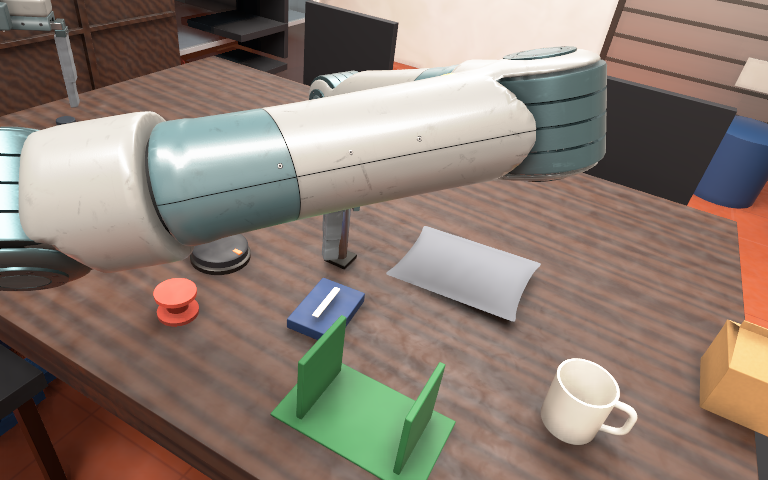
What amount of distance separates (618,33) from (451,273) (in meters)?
3.679

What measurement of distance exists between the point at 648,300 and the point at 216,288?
87.3 centimetres

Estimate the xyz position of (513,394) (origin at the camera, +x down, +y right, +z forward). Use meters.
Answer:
(0.251, 0.210, 0.849)

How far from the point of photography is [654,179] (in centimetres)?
189.8

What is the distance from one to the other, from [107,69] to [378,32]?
113.5 cm

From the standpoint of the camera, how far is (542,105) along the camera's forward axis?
395 millimetres

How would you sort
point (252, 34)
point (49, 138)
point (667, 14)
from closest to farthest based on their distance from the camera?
point (49, 138) → point (252, 34) → point (667, 14)

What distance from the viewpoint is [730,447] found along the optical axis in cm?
81.5

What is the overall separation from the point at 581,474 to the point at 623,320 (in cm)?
38.5

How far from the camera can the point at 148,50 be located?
2.313 metres

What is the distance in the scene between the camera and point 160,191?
1.204 ft

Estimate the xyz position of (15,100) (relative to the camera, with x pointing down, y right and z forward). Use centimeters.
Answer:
(-50.5, -133.4, 189.3)

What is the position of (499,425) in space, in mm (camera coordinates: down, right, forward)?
(283, 176, 798)

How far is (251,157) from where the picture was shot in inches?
14.78

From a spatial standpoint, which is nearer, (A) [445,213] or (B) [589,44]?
(A) [445,213]

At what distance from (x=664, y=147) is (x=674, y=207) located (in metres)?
0.485

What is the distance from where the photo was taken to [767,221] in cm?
318.1

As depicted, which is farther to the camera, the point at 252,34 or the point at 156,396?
the point at 252,34

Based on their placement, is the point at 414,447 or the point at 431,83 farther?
the point at 414,447

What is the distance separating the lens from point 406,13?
464.3 cm

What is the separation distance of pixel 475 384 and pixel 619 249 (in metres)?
0.599

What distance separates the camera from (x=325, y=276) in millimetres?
1033

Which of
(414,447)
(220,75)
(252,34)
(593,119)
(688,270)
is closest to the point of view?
(593,119)
